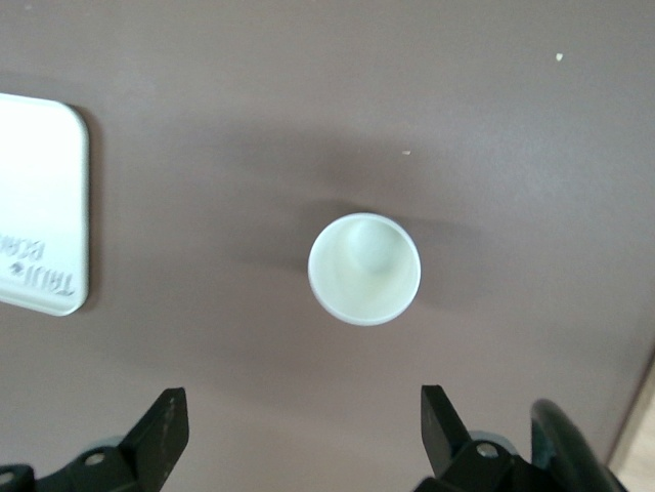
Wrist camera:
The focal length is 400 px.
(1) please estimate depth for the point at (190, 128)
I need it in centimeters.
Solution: 36.2cm
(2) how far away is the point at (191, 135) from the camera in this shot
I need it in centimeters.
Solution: 36.3cm
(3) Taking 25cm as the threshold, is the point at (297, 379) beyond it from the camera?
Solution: Yes
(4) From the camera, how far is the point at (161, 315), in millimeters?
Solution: 409mm
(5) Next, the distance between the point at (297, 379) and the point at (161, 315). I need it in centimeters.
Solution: 15.6cm
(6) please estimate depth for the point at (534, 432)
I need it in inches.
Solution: 4.2in
